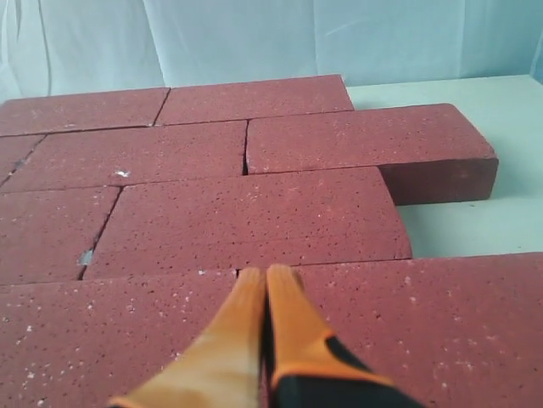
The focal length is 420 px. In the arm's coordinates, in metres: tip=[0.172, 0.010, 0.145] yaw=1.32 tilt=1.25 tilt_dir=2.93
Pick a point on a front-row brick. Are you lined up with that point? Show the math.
Front-row brick: pixel (328, 216)
Going straight down, the gripper lands: below the image
Error right in the image ≈ 0.035 m
Error up in the image ≈ 0.173 m
Image right, in the arm's axes = (cos(yaw), sin(yaw)) = (cos(1.32), sin(1.32)) = (0.248, 0.969)
Image up, in the arm's axes = (-sin(yaw), cos(yaw)) = (-0.969, 0.248)
Move = error right × image right + error up × image up = 0.035 × (0.248, 0.969) + 0.173 × (-0.969, 0.248) = (-0.159, 0.077) m
New position = tip + move = (0.172, 0.010) + (-0.159, 0.077) = (0.013, 0.087) m
Distance to move = √((-0.159)² + 0.077²) = 0.177 m
Lined up (within 0.02 m)? 0.177 ≥ 0.02, so no
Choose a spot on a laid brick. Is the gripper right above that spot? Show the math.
Laid brick: pixel (433, 156)
Going straight down, the gripper lands: below the image
Error right in the image ≈ 0.140 m
Error up in the image ≈ 0.250 m
Image right, in the arm's axes = (cos(yaw), sin(yaw)) = (cos(1.32), sin(1.32)) = (0.248, 0.969)
Image up, in the arm's axes = (-sin(yaw), cos(yaw)) = (-0.969, 0.248)
Move = error right × image right + error up × image up = 0.140 × (0.248, 0.969) + 0.250 × (-0.969, 0.248) = (-0.208, 0.198) m
New position = tip + move = (0.172, 0.010) + (-0.208, 0.198) = (-0.036, 0.208) m
Distance to move = √((-0.208)² + 0.198²) = 0.287 m
Lined up (within 0.02 m)? 0.287 ≥ 0.02, so no
